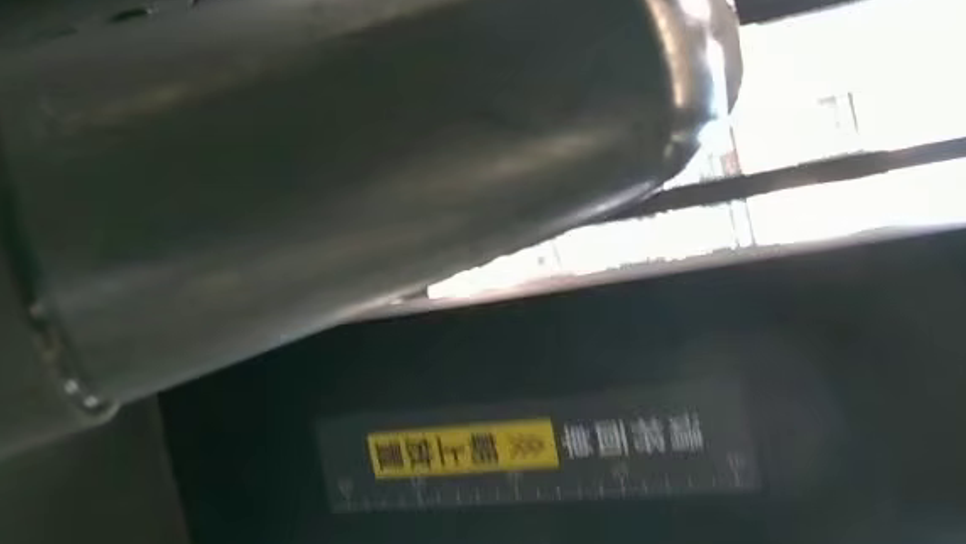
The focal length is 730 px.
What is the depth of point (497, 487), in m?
0.347
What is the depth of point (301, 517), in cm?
38.2
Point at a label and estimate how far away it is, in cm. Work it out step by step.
Location: (625, 443)
Edge pixels: (323, 461), (750, 435)
Size in the image = √((750 - 323)² + (461 - 435)²) = 428 px
Real size ≈ 20.6 cm
Depth = focal length · real size / size in the image = 730 · 20.6 / 428 = 35.1 cm
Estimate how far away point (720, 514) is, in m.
0.316
